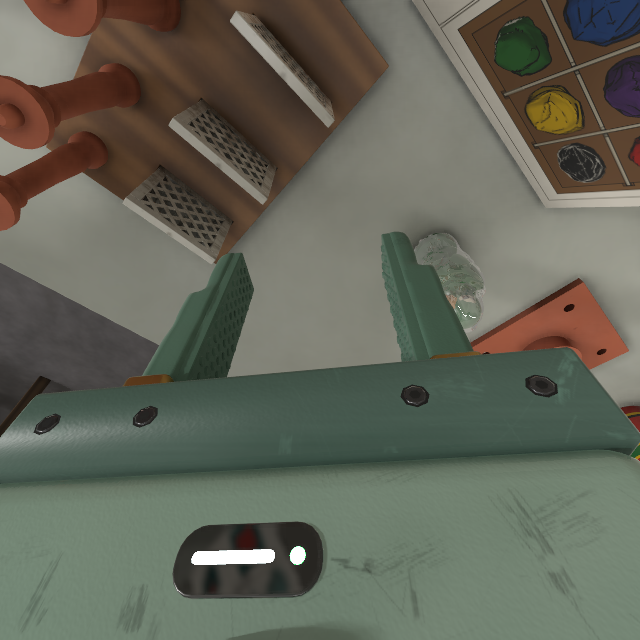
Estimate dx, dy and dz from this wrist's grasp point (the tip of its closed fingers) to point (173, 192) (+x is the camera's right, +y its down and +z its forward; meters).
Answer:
(-0.098, -0.063, 0.084)

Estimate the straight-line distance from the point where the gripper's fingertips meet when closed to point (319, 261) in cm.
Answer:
16.6

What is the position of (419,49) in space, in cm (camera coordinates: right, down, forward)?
(6.3, -17.1, 21.7)

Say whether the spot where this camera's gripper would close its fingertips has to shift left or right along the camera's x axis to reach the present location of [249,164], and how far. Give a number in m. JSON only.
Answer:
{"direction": "left", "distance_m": 0.041}

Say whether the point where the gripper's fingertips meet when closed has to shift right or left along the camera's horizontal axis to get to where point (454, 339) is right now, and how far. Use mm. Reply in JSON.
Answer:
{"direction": "right", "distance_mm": 37}

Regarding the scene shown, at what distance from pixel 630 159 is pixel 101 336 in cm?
167.3

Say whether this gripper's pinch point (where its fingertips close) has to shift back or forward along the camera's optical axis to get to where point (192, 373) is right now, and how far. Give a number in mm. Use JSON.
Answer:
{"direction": "back", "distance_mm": 57}

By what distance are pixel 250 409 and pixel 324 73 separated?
0.223 metres

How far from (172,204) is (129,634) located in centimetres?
23.0

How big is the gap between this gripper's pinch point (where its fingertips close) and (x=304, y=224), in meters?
0.152

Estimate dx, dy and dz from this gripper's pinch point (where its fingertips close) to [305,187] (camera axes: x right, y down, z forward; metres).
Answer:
(-0.009, -0.080, 0.121)

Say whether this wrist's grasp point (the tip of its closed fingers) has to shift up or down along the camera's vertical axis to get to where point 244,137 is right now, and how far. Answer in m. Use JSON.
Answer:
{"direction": "up", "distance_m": 0.099}

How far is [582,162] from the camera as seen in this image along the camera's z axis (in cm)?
22.0

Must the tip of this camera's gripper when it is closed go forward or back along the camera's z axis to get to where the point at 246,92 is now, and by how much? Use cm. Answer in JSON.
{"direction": "forward", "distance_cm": 6.4}

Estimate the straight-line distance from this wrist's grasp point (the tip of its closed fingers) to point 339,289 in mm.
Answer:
186

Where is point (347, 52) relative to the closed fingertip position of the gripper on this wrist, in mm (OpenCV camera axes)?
(19, -134, 52)

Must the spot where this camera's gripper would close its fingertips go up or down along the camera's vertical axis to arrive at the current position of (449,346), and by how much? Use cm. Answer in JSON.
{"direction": "down", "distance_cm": 3.2}

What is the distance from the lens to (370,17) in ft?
0.678

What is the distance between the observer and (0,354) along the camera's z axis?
4.942 ft

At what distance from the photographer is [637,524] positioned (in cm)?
4.0
